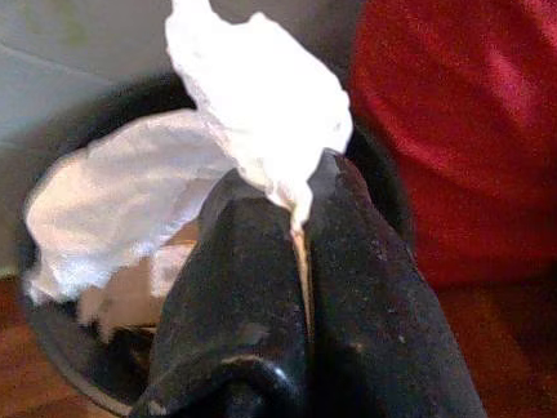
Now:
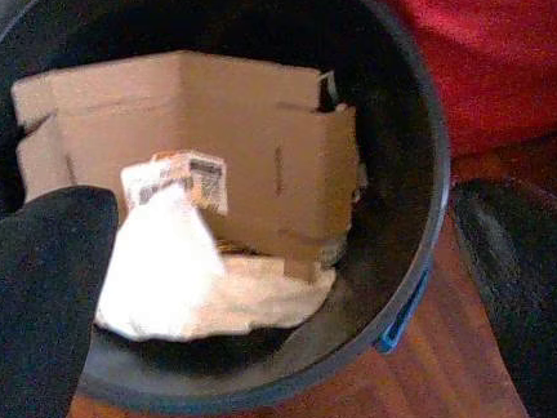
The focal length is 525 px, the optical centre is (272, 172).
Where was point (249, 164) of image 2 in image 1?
hidden
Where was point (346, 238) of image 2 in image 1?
hidden
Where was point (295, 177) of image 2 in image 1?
hidden
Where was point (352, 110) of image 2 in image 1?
hidden
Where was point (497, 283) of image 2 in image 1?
on the gripper
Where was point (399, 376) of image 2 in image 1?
out of view
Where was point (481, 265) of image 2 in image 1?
on the gripper
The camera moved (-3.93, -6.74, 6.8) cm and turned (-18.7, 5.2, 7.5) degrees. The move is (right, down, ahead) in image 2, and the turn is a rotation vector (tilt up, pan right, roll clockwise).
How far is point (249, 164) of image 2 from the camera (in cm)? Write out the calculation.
Match in image 1: hidden, so can't triangulate
Estimated depth ≈ 42.1 cm
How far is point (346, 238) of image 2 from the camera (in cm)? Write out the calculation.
Match in image 1: hidden, so can't triangulate
Estimated depth ≈ 40.4 cm
